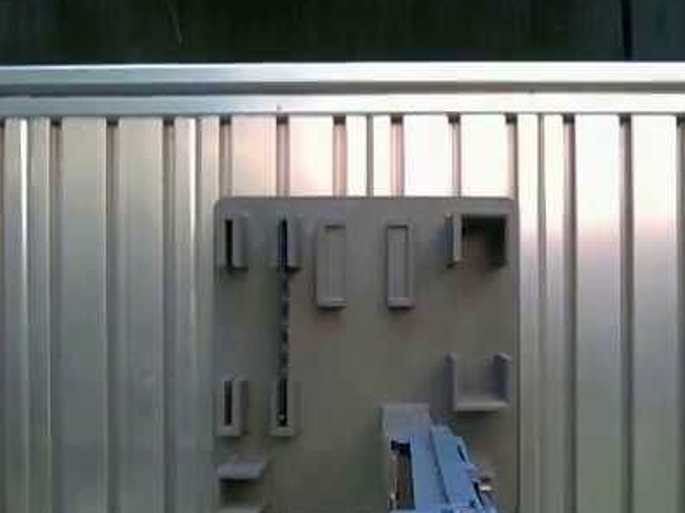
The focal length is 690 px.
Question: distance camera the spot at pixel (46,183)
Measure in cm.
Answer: The range from the camera to the spot at pixel (46,183) is 49.8 centimeters.

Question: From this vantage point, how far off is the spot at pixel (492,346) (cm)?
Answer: The spot at pixel (492,346) has a depth from the camera of 45.7 centimeters.

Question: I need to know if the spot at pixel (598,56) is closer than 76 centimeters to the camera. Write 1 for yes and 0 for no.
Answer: 0

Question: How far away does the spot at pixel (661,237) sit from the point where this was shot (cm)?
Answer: The camera sees the spot at pixel (661,237) at a depth of 46.1 centimeters.

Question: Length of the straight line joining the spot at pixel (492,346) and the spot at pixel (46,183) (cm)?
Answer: The spot at pixel (492,346) and the spot at pixel (46,183) are 32.8 centimeters apart.

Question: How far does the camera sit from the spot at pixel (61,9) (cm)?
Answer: The range from the camera to the spot at pixel (61,9) is 138.3 centimeters.

